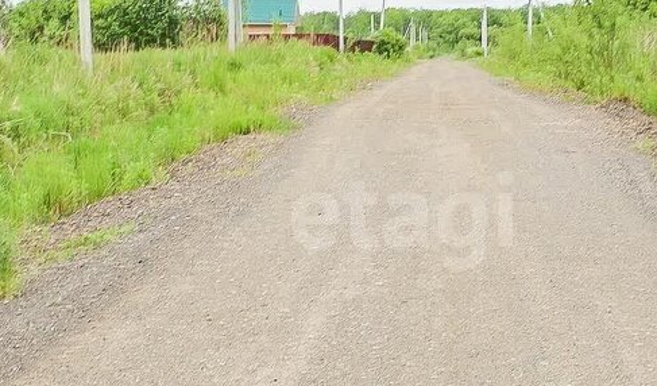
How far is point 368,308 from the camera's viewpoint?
6.36 m

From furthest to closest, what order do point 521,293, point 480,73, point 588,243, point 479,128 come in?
point 480,73
point 479,128
point 588,243
point 521,293

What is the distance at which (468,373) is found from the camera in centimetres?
523

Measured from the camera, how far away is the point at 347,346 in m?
5.70

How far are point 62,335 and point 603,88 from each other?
1331 cm

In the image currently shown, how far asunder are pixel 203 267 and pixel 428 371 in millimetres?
2599

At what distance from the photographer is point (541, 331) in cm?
584

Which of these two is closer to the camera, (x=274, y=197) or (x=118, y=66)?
(x=274, y=197)

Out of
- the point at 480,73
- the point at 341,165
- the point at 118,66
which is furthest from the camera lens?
the point at 480,73

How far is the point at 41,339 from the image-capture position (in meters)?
6.02

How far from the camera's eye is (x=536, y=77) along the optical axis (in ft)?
82.3

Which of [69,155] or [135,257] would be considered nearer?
[135,257]

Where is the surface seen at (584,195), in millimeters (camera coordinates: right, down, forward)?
(2295, 15, 9678)

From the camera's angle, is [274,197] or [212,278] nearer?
[212,278]

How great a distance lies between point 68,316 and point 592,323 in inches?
119

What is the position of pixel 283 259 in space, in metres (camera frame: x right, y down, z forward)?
(-0.31, 0.47, 7.60)

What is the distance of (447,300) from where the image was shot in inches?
256

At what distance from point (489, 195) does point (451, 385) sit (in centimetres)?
484

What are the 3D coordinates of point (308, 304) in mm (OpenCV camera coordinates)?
(-119, 662, 6481)

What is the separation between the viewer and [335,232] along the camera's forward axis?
27.6ft

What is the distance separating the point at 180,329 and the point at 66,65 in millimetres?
10962

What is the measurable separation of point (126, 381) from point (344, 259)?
8.26 feet

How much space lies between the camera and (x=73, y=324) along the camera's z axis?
20.6 feet
